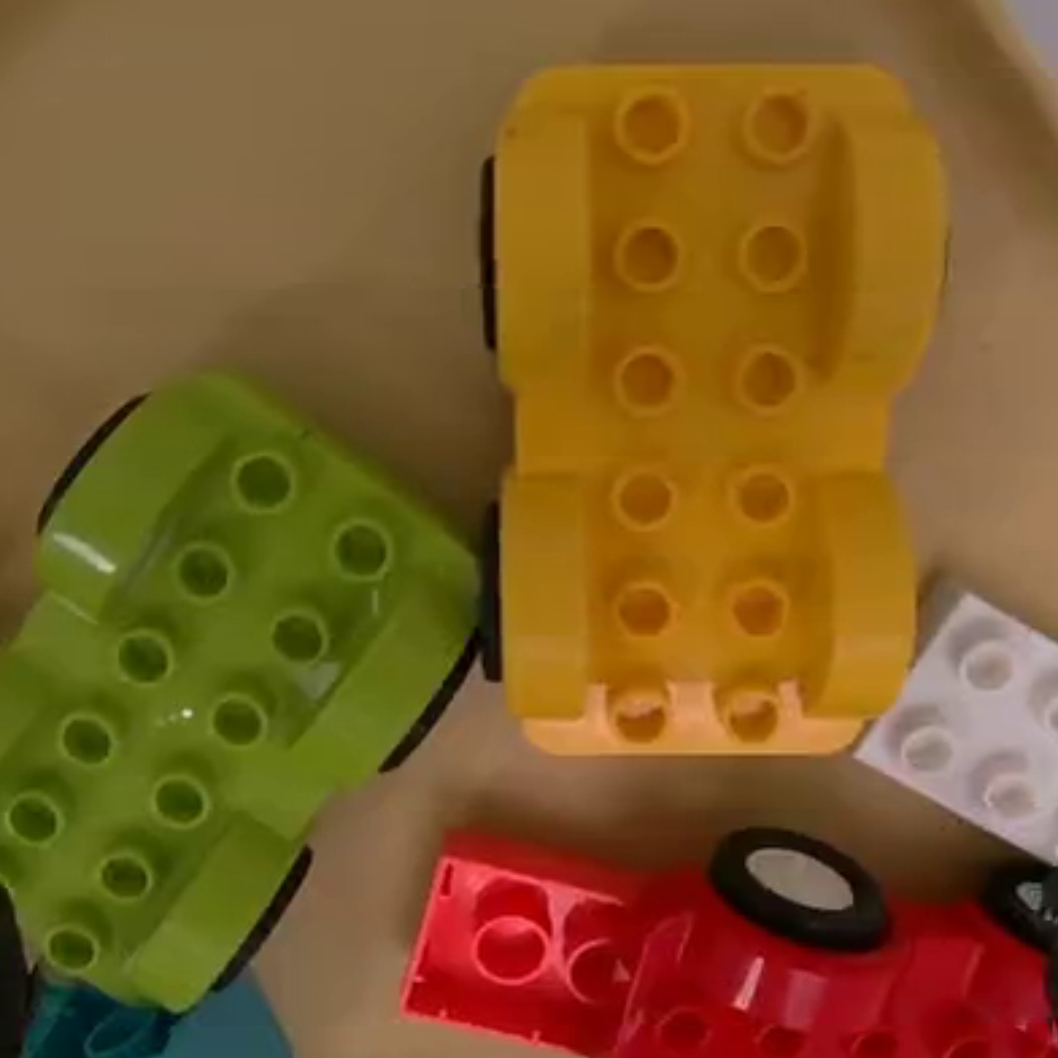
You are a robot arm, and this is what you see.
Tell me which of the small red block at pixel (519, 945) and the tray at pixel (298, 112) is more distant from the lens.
small red block
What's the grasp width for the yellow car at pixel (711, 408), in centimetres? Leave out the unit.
5.1
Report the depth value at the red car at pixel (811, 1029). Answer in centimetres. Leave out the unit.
14.7
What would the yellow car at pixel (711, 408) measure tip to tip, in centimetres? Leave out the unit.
9.4
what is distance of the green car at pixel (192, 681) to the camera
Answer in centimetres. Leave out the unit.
15.3
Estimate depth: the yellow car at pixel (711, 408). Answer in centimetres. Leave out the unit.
14.2
